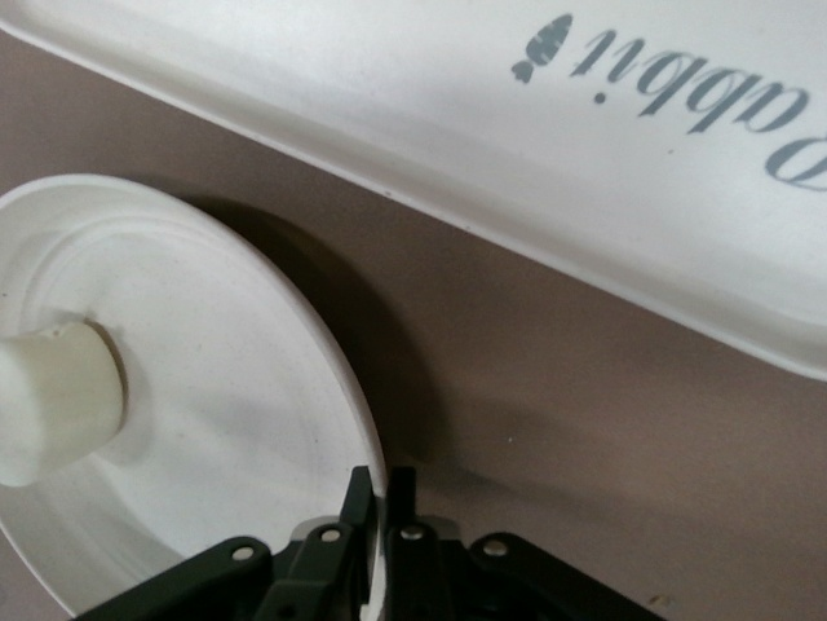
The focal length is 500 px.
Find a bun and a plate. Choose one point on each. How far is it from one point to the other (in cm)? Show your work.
Bun: at (53, 404), depth ≈ 17.5 cm
Plate: at (195, 427), depth ≈ 19.2 cm
Difference across the image ≈ 4.5 cm
Depth difference = 19.2 − 17.5 = 1.7 cm
Distance = √(difference across the image² + depth difference²) = √(4.5² + 1.7²) = 4.8 cm
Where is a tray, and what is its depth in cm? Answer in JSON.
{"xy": [517, 154], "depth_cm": 12.7}
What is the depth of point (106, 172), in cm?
17.8
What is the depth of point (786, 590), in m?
0.134
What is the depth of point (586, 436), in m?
0.142
